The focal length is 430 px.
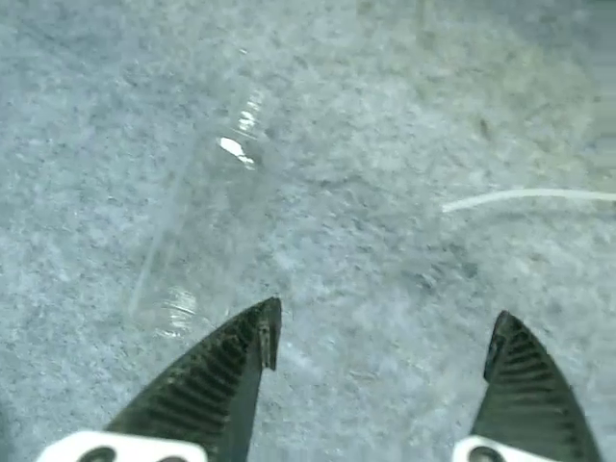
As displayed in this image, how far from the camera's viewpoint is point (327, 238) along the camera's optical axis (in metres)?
0.210

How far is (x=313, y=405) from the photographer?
209mm

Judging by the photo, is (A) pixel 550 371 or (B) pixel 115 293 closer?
(A) pixel 550 371

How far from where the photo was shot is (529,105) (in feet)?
0.659

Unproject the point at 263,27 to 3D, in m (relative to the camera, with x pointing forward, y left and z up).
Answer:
(0.217, 0.028, 0.102)

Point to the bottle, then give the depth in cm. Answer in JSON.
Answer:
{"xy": [207, 232], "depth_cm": 21.6}

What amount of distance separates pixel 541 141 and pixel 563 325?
0.278ft

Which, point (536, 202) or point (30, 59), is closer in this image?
point (536, 202)

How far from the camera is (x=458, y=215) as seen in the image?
20.4 centimetres

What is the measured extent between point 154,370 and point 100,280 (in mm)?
53

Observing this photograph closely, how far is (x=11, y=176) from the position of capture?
229 millimetres

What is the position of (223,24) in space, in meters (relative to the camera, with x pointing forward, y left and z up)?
(0.219, 0.048, 0.104)

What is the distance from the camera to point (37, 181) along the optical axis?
0.745ft

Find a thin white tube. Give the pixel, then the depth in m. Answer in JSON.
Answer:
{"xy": [529, 192], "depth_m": 0.200}

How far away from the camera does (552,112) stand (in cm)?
20.0

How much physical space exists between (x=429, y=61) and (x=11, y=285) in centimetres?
24.1

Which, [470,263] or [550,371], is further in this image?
[470,263]

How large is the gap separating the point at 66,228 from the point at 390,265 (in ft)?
0.544

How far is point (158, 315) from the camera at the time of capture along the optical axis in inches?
8.59
